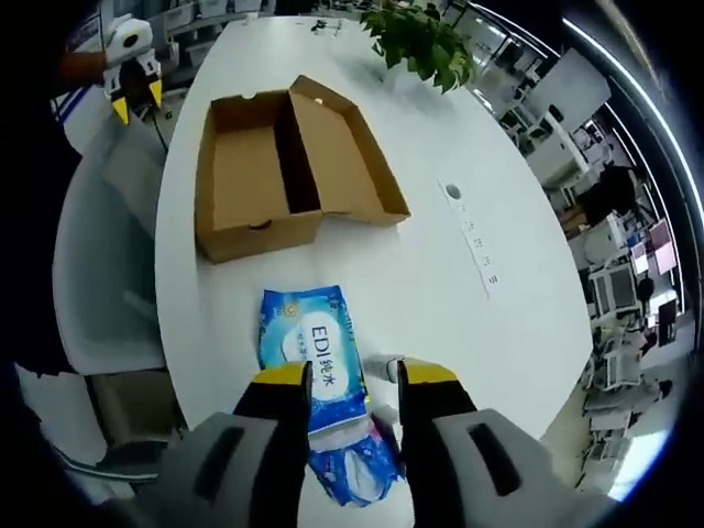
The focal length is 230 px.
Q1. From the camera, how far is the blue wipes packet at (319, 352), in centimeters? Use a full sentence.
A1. The distance between the lens and the blue wipes packet at (319, 352) is 25.6 cm.

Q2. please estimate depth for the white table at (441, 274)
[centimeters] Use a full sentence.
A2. The white table at (441, 274) has a depth from the camera of 38.7 cm.

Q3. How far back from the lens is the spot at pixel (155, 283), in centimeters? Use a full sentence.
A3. The camera is separated from the spot at pixel (155, 283) by 25.7 cm.

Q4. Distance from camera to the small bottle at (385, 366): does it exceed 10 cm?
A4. Yes.

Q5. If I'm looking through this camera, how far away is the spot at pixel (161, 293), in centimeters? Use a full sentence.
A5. Measured from the camera, the spot at pixel (161, 293) is 25.6 cm away.

